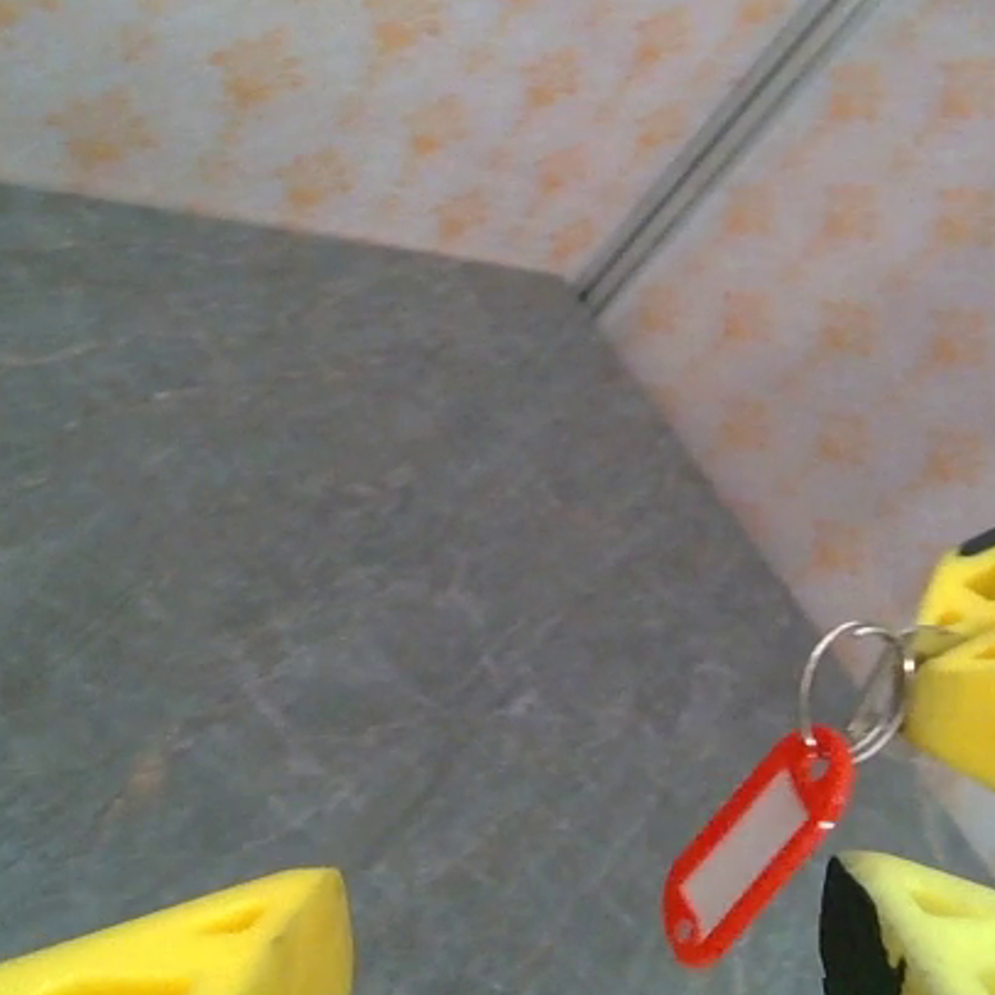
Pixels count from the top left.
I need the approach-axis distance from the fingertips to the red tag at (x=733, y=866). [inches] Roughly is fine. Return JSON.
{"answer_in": 2}
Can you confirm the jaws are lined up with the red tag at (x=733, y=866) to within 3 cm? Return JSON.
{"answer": false}
